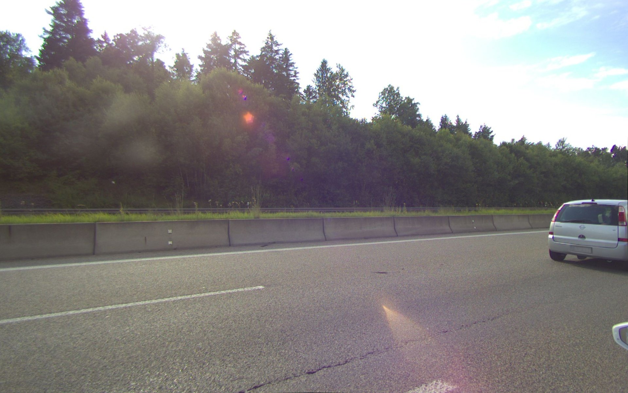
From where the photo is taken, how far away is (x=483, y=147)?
54.6 m

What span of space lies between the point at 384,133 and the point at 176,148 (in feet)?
87.2

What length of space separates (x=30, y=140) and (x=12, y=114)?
2.65 metres

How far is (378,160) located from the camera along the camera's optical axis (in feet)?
132

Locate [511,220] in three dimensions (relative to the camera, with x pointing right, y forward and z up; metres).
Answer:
(10.98, 18.16, -1.20)

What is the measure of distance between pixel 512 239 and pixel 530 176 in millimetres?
52378

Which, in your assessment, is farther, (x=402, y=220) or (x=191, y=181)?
(x=191, y=181)

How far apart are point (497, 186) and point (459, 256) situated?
5348 centimetres

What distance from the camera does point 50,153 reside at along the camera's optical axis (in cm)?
2776

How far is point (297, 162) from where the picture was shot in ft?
106

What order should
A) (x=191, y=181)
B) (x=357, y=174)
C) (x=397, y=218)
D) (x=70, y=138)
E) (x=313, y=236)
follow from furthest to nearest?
(x=357, y=174), (x=191, y=181), (x=70, y=138), (x=397, y=218), (x=313, y=236)

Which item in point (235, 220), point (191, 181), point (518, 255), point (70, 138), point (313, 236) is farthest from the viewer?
point (191, 181)

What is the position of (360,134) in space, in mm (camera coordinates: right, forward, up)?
(5379, 39399, 7561)

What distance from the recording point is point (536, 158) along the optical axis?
59.5 meters

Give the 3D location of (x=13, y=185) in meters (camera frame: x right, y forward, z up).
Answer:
(-24.42, 25.97, 1.04)

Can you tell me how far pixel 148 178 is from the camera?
1204 inches

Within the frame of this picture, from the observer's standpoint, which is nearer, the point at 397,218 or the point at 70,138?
the point at 397,218

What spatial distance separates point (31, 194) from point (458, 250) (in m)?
31.7

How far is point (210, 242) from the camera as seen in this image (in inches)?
385

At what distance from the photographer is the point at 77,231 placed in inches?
326

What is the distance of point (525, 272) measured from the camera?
270 inches

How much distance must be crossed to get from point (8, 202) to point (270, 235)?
26.0m
